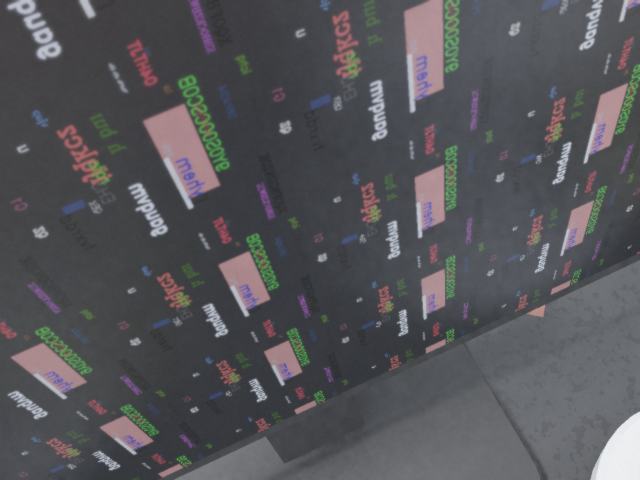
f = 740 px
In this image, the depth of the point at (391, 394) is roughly 0.474 metres.
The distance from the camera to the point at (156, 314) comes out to 0.258 metres.
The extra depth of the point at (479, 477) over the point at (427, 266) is 0.127 metres.
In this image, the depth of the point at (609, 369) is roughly 0.472 metres.
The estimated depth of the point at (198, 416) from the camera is 0.335 metres.
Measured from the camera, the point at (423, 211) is 0.277 metres away.
